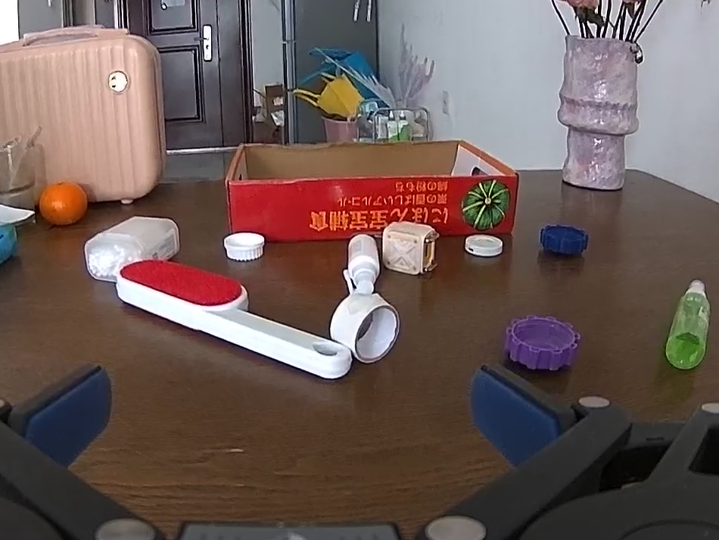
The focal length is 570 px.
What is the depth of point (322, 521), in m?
0.247
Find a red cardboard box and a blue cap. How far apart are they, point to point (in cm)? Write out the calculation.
Red cardboard box: at (332, 188), depth ≈ 59.7 cm
Blue cap: at (563, 240), depth ≈ 54.4 cm
Offset across the image ≈ 24.6 cm
Depth offset = 59.7 - 54.4 = 5.3 cm
Total distance = sqrt(offset across the image^2 + depth offset^2) = sqrt(24.6^2 + 5.3^2) = 25.2 cm
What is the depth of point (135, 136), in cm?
74.4
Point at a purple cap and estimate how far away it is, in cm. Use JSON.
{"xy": [538, 342], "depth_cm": 36.6}
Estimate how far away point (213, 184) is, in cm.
87.4
